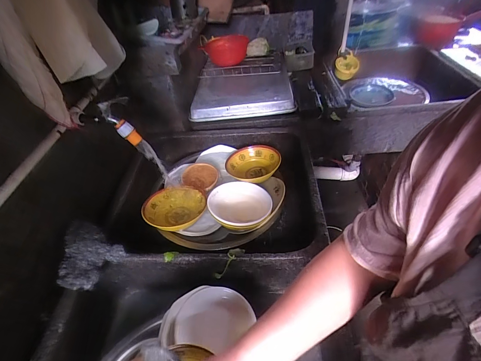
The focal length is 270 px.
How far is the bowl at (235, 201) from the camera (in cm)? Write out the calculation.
Edge pixels: (206, 203), (273, 203)
Real span ≈ 18.4 cm
Span in pixels = 273 - 206 = 67 px
Depth = focal length · real span / span in pixels = 270 · 18.4 / 67 = 74.1 cm
